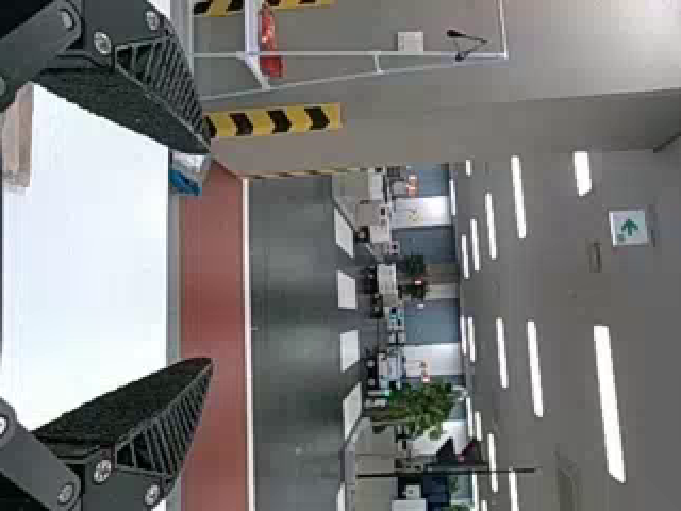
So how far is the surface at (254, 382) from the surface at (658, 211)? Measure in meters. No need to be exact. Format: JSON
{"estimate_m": 3.0}

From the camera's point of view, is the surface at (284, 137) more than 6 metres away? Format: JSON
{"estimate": false}

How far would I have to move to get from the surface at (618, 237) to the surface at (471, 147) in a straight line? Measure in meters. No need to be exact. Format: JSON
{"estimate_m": 1.2}

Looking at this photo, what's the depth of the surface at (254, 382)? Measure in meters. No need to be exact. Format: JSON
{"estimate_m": 3.4}

